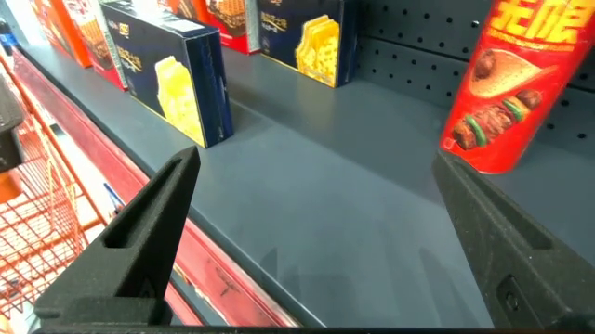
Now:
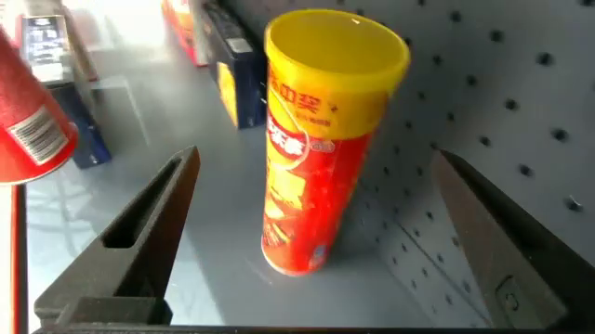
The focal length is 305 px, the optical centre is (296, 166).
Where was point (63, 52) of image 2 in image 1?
out of view
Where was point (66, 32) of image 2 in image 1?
out of view
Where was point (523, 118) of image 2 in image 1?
out of view
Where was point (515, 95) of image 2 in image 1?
out of view
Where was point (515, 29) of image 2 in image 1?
out of view
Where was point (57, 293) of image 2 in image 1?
on the gripper
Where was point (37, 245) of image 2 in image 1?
hidden
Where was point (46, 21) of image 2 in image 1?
out of view
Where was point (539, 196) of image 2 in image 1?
out of view
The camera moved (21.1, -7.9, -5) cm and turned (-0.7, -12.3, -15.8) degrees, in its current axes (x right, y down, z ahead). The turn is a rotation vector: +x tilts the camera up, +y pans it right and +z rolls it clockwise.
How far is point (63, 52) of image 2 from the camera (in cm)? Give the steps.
In image 1: out of view, so can't triangulate
Depth by eye ≈ 30.3 cm
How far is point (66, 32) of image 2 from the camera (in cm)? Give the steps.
In image 1: out of view, so can't triangulate
Depth by eye ≈ 33.3 cm
